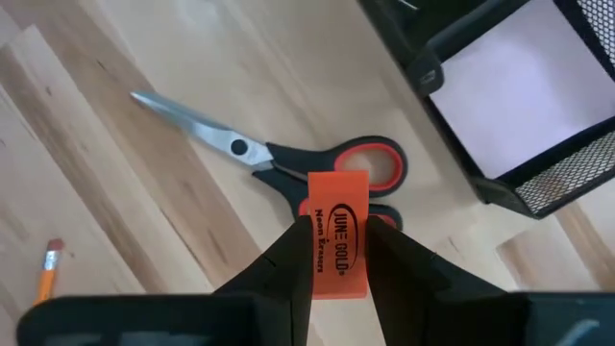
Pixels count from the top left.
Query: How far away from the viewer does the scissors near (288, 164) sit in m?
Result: 0.196 meters
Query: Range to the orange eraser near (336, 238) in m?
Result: 0.097 meters
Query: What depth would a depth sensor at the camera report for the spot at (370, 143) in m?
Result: 0.193 meters
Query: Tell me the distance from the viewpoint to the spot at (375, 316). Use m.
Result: 0.211 meters
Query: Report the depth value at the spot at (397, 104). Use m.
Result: 0.195 meters
